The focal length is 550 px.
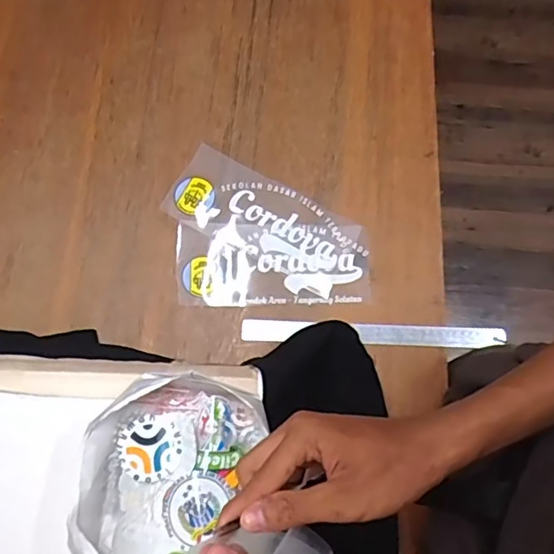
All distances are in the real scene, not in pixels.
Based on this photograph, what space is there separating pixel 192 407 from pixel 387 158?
44.6 centimetres

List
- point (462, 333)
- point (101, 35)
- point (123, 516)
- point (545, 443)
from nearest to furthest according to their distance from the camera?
point (545, 443) < point (123, 516) < point (462, 333) < point (101, 35)

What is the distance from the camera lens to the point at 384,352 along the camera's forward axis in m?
0.70

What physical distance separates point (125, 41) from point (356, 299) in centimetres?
49.2

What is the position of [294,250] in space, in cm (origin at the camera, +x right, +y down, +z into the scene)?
(2.3, -3.4, 72.2)

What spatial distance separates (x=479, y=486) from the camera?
42.4cm

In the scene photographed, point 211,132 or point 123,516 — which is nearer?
point 123,516

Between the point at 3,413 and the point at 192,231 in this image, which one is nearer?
the point at 3,413

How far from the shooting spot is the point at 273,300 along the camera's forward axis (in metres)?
0.71

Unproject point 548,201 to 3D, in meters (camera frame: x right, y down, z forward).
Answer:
(0.802, -0.222, 1.634)

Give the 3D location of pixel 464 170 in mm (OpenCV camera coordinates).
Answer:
(551, -312, 1629)

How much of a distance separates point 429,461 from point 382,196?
0.46m

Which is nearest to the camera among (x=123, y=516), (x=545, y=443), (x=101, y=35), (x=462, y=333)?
(x=545, y=443)

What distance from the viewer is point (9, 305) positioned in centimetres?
68.8

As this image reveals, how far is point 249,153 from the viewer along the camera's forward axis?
0.75 metres

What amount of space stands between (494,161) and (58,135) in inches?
51.86

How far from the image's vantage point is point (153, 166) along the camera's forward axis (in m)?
0.74

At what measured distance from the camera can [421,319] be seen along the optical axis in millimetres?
712

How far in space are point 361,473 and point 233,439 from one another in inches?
7.15

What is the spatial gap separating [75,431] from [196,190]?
35.4cm

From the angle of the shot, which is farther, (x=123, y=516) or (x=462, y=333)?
(x=462, y=333)

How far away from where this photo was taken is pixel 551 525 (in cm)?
32.6

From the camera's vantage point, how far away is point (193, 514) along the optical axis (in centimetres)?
46.1
